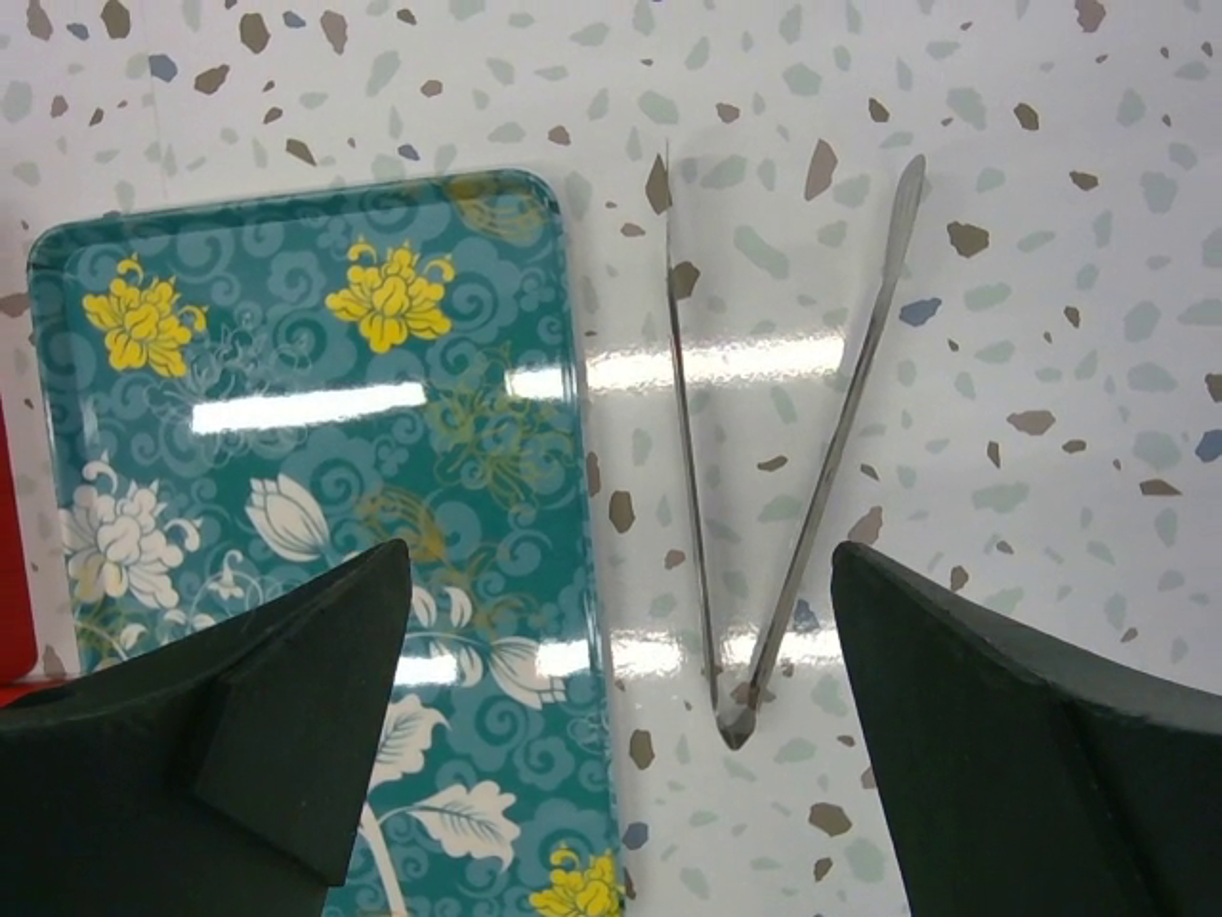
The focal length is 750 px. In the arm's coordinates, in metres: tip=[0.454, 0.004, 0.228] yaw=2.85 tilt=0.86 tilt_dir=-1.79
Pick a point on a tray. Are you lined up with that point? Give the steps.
Tray: pixel (291, 383)
Going straight down, the gripper lands at: (661, 499)
Gap right in the picture ≈ -0.181 m
Gap up in the picture ≈ 0.056 m
Picture right, in the arm's axes = (cos(yaw), sin(yaw)) = (cos(2.85), sin(2.85)) = (-0.958, 0.287)
Picture up, in the arm's axes = (-sin(yaw), cos(yaw)) = (-0.287, -0.958)
Move = gap right × picture right + gap up × picture up = -0.181 × (-0.958, 0.287) + 0.056 × (-0.287, -0.958) = (0.157, -0.106) m
Target = tip + move = (0.454, 0.004) + (0.157, -0.106) = (0.611, -0.102) m
Distance to move = √(0.157² + (-0.106)²) = 0.189 m
Lined up (within 0.02 m)? 0.189 ≥ 0.02, so no
